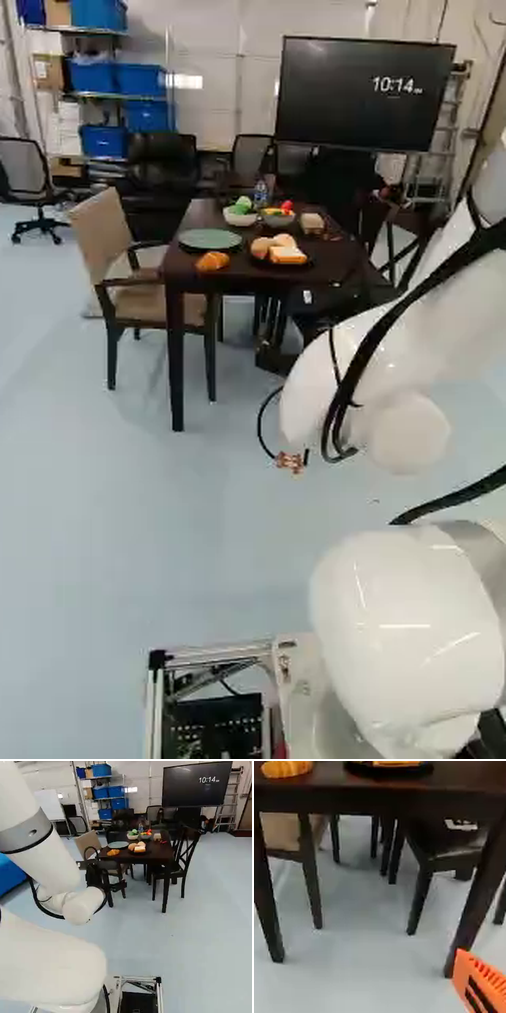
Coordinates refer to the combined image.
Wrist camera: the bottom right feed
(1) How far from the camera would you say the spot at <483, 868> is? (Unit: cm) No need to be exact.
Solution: 82 cm.
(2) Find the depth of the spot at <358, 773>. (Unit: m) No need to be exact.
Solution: 0.73 m.
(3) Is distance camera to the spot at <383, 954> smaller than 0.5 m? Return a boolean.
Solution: false
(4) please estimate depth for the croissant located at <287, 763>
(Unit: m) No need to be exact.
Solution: I'd estimate 0.67 m.
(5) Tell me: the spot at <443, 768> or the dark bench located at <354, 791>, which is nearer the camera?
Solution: Should be the dark bench located at <354, 791>.
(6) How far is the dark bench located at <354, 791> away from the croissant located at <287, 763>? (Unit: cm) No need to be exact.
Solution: My estimate is 18 cm.
